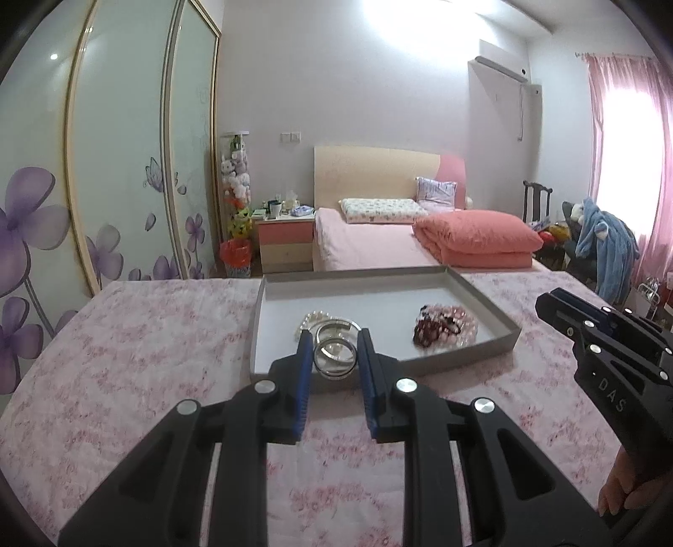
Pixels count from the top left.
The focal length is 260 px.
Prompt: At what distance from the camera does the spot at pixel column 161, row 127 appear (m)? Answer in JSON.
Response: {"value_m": 1.040}

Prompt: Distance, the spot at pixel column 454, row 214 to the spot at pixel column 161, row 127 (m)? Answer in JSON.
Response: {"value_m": 1.782}

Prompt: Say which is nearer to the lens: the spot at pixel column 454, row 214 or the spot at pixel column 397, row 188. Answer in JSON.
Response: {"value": "spot at pixel column 454, row 214"}

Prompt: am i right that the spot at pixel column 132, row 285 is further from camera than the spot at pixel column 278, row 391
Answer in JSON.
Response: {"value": true}

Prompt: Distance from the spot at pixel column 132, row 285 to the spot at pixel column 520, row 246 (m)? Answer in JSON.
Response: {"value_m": 1.662}

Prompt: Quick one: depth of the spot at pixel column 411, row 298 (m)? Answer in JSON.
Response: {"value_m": 0.402}

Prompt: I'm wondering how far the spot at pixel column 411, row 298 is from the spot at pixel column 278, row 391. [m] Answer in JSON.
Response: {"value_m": 0.356}

